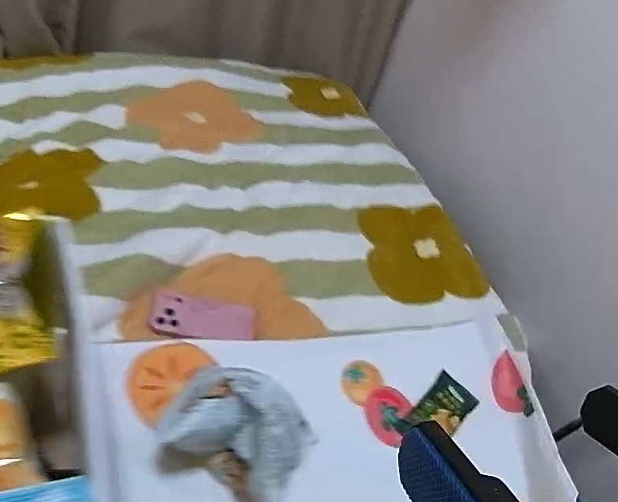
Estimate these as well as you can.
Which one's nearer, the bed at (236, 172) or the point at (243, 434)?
the point at (243, 434)

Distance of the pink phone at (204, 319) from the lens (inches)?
26.6 inches

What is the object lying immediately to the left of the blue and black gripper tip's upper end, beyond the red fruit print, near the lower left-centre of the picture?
A crumpled pale grey-blue item

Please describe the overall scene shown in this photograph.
The photograph shows a surface covered with striped and floral fabric, with a white fruit-print cloth in the foreground and several small items resting on top. Part of a container holding packaged goods is visible at the left edge. A curtain and a plain wall form the background, and the dark tips of a gripper appear at the lower right.

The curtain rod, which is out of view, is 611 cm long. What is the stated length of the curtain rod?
611 cm

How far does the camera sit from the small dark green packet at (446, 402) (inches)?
18.4 inches

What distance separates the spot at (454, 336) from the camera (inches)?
21.1 inches

